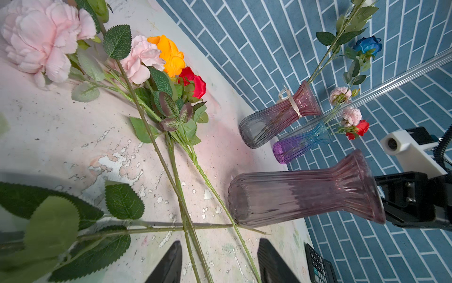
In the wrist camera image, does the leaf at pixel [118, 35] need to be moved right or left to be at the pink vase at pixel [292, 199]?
Right

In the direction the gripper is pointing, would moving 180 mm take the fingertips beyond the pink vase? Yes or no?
Yes

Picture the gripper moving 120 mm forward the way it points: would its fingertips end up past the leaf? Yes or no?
No

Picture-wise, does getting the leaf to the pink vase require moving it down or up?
Down

